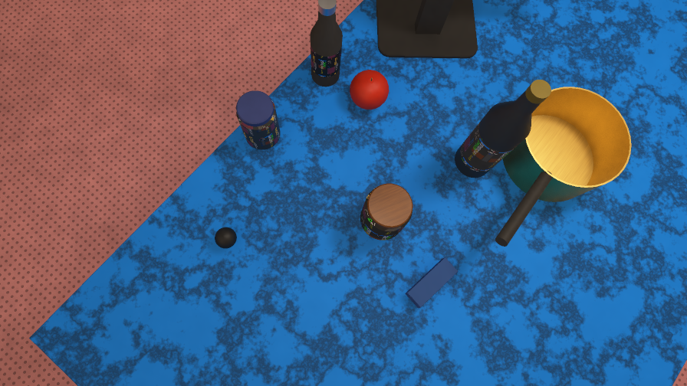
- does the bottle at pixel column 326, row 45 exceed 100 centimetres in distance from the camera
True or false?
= False
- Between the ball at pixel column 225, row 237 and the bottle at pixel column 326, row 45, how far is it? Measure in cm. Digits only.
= 39.5
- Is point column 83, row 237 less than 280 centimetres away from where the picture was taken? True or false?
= True
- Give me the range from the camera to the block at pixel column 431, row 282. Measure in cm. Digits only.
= 84.5
